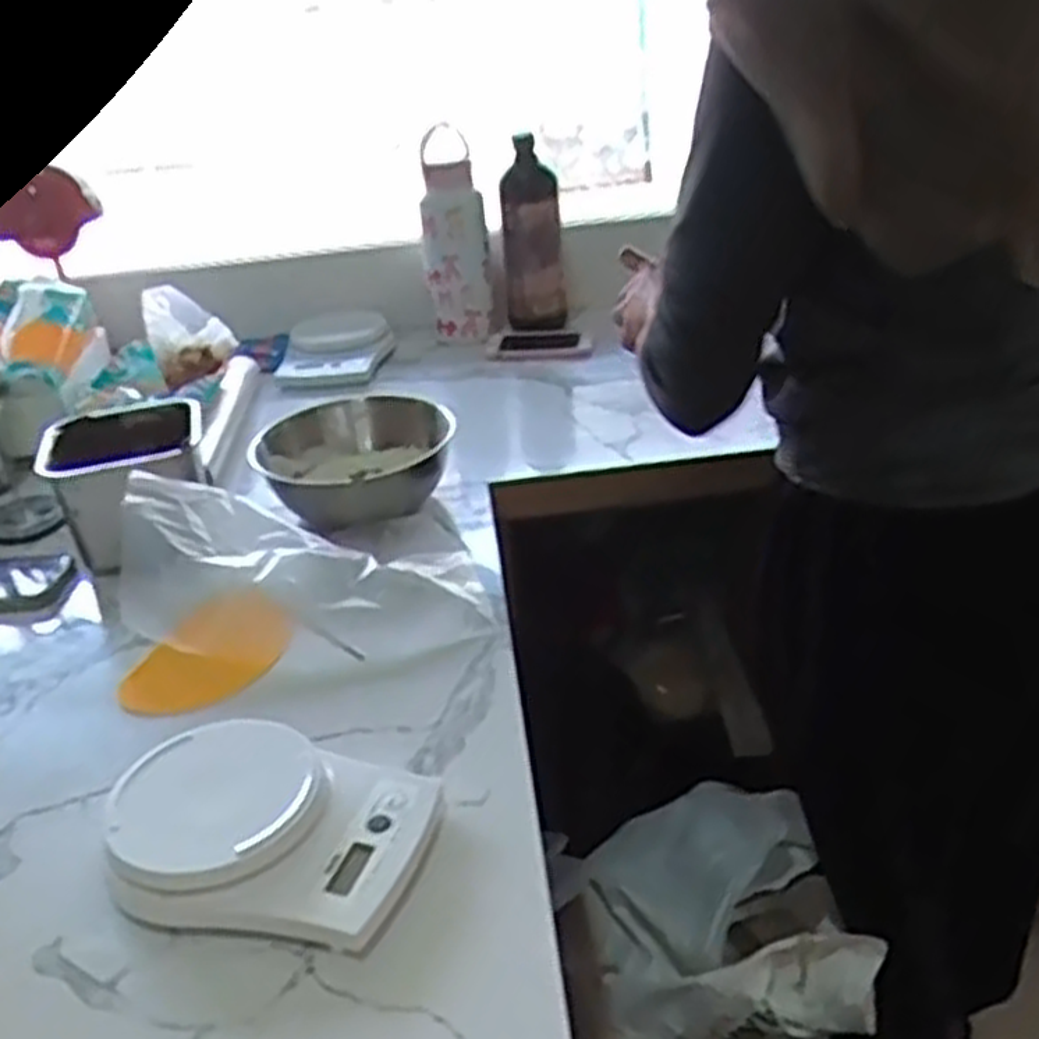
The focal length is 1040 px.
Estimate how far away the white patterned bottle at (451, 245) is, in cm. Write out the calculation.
Edges: (444, 121), (461, 342)
Actual size ≈ 28.3 cm
Size in the image = √((461 - 444)² + (342 - 121)²) = 222 px
Depth = focal length · actual size / size in the image = 1040 · 28.3 / 222 = 132.6 cm
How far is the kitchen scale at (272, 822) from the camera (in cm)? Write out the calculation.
Edges: (104, 809), (426, 852)
Actual size ≈ 18.9 cm
Size in the image = √((426 - 104)² + (852 - 809)²) = 325 px
Depth = focal length · actual size / size in the image = 1040 · 18.9 / 325 = 60.5 cm
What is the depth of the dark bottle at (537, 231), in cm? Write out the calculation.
Edges: (523, 133), (538, 330)
Actual size ≈ 25.6 cm
Size in the image = √((538 - 523)² + (330 - 133)²) = 198 px
Depth = focal length · actual size / size in the image = 1040 · 25.6 / 198 = 134.5 cm
